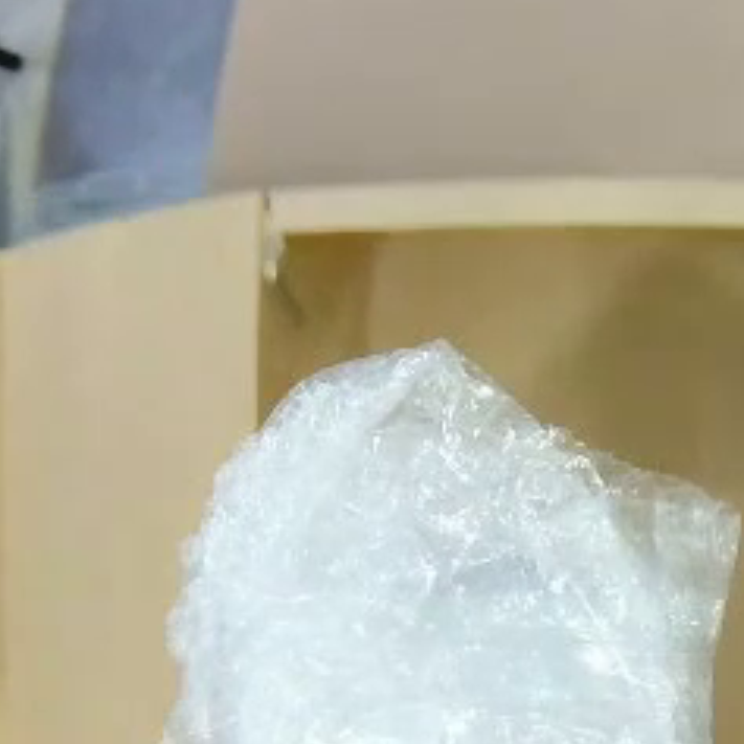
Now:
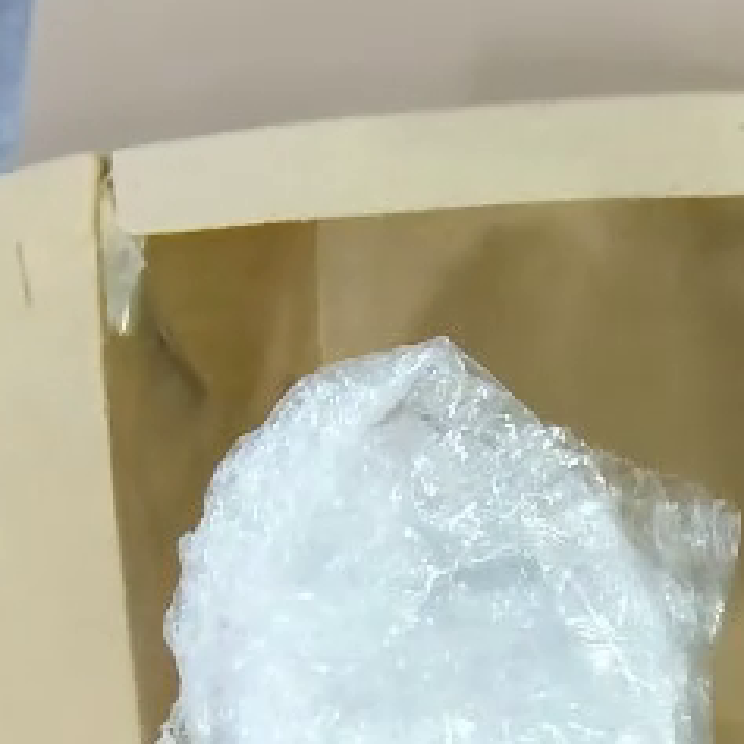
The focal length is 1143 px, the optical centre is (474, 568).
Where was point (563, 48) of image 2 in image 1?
[520, 156]
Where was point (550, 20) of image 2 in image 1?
[515, 139]
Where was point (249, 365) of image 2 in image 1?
[328, 320]
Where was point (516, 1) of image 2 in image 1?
[496, 128]
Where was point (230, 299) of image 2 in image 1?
[321, 282]
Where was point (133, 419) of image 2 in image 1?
[266, 330]
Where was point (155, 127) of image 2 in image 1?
[284, 187]
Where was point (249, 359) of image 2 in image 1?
[328, 317]
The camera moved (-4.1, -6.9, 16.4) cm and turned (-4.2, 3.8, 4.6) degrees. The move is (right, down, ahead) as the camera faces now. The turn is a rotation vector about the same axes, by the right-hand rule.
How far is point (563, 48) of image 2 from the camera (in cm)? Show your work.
In image 1: (520, 156)
Lens distortion: too large to triangulate
Depth by eye ~ 22.1 cm
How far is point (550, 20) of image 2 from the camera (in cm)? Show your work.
In image 1: (515, 139)
Lens distortion: too large to triangulate
Depth by eye ~ 22.1 cm
